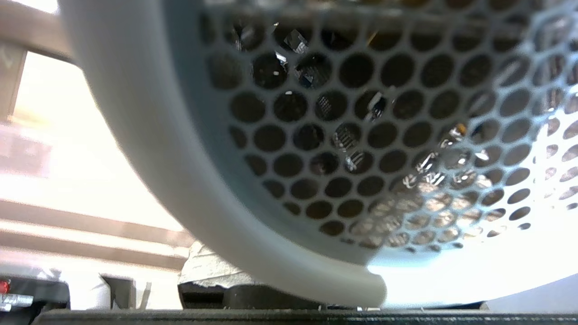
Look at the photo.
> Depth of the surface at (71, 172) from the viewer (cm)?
62.6cm
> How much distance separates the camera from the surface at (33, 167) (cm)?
60.6cm
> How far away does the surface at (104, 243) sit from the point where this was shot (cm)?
59.2cm
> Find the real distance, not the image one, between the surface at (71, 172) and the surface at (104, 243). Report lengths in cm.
17.6cm
